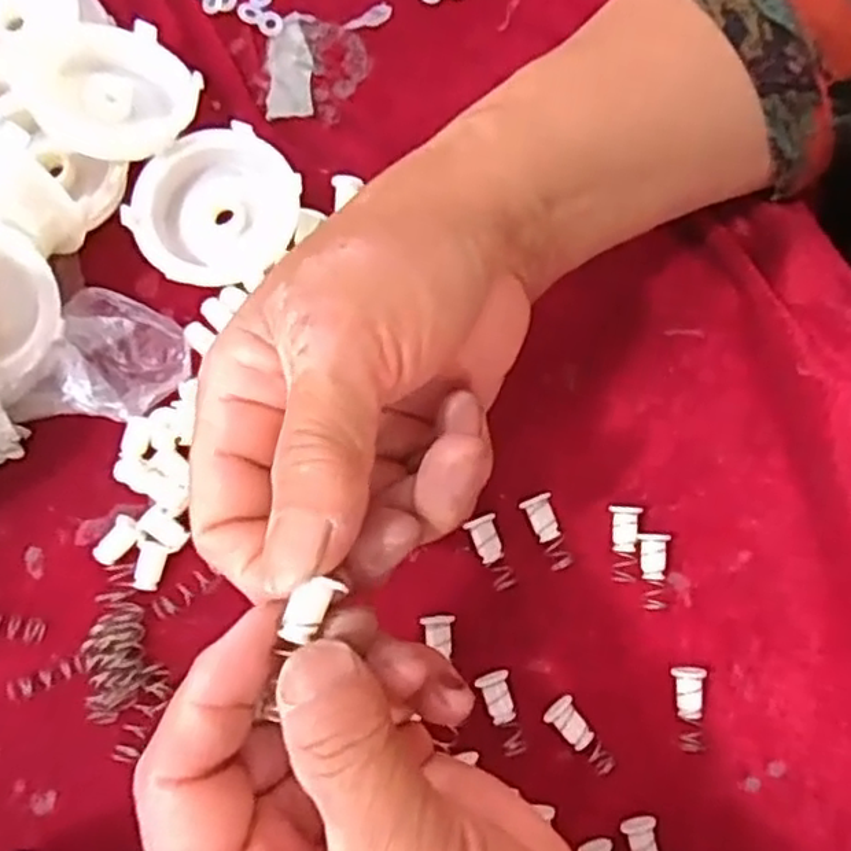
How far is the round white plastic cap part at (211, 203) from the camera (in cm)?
29.4
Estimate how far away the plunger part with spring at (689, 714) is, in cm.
27.0
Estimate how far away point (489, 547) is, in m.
0.27
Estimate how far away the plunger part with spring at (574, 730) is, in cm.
26.8
